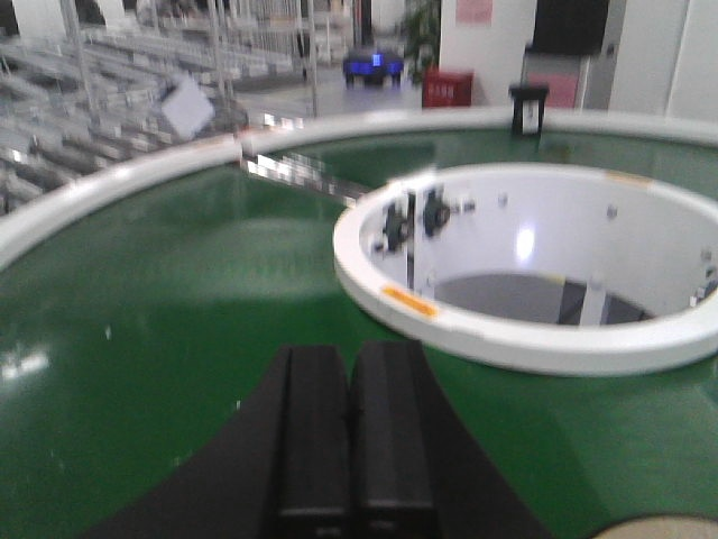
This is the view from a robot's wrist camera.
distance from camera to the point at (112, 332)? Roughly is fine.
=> 26 inches.
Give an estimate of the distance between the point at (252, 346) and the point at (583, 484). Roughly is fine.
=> 14 inches.
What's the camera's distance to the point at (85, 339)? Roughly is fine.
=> 25 inches.
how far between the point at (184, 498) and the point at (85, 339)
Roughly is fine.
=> 25 inches.
